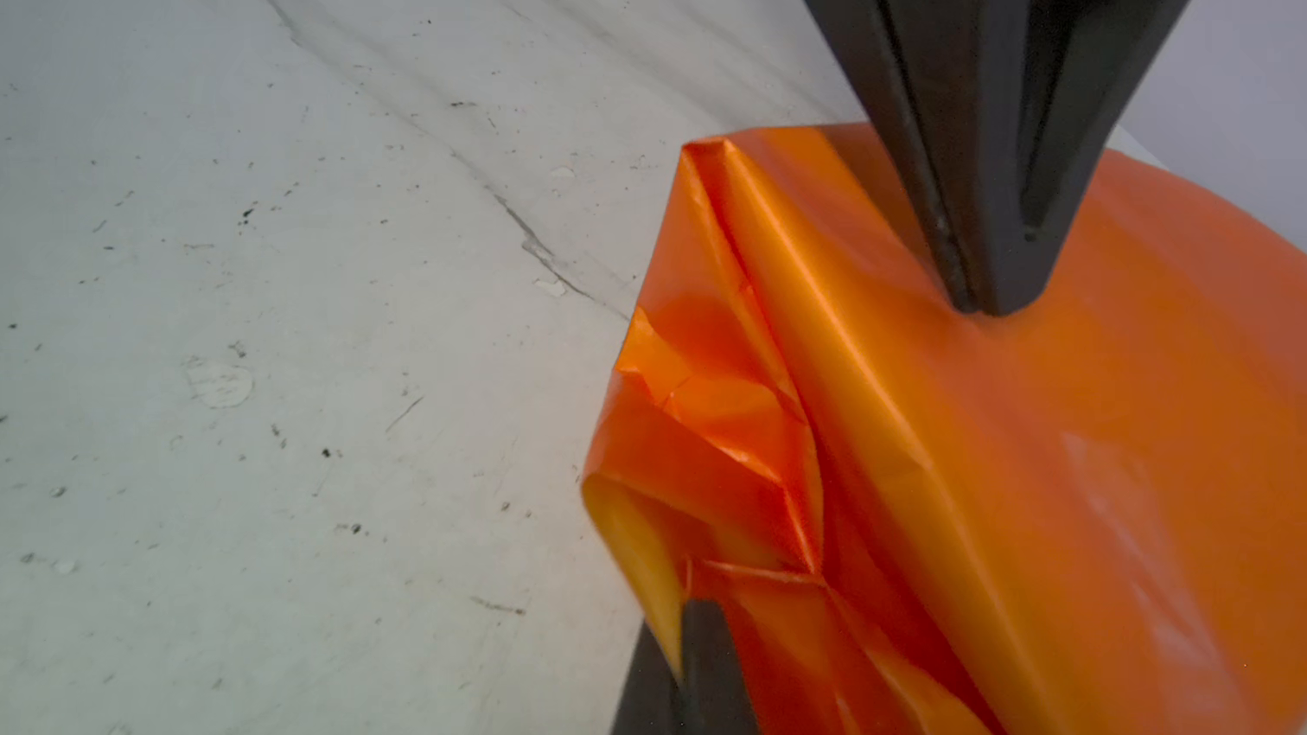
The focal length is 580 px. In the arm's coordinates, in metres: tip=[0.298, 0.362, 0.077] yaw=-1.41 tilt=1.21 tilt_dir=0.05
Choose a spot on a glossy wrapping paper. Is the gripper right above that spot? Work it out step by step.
Glossy wrapping paper: pixel (1046, 540)
Where the gripper would land: (609, 704)
Error right in the image ~ 0.058 m
Error up in the image ~ 0.013 m
Image right, in the arm's axes = (cos(yaw), sin(yaw)) = (cos(-1.41), sin(-1.41)) = (0.160, -0.987)
Image up, in the arm's axes = (-sin(yaw), cos(yaw)) = (0.987, 0.160)
Move = error right * image right + error up * image up = 0.058 * (0.160, -0.987) + 0.013 * (0.987, 0.160) = (0.022, -0.055) m
New position = tip + move = (0.298, 0.362) + (0.022, -0.055) = (0.320, 0.307) m
Distance to move = sqrt(0.022**2 + (-0.055)**2) = 0.059 m
Lined up (within 0.02 m)? 0.059 >= 0.02, so no
